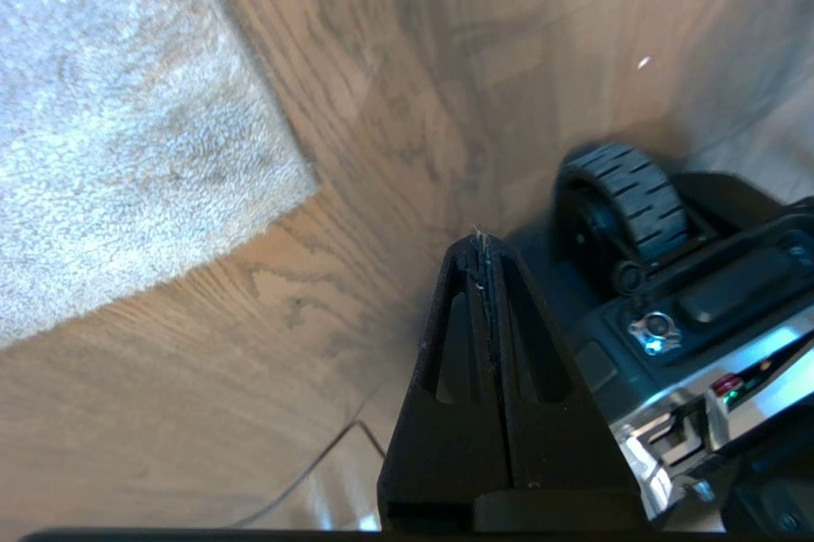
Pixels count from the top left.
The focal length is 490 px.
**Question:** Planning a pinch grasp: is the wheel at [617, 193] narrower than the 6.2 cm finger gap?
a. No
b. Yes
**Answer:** a

